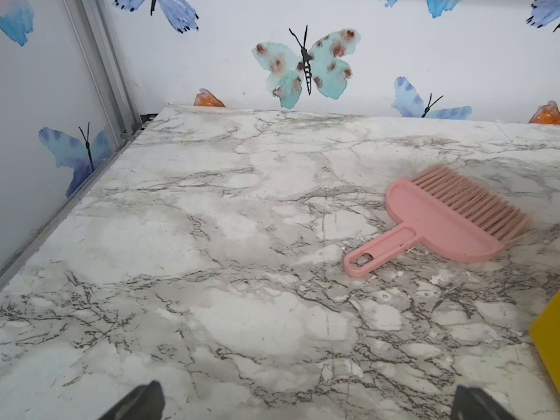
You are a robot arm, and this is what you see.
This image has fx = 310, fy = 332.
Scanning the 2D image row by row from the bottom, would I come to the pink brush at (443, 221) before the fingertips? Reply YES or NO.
NO

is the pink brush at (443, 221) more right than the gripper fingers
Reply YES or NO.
YES

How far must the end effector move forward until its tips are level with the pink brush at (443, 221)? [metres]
0.197

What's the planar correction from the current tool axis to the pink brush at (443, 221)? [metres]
right by 0.128, then down by 0.044

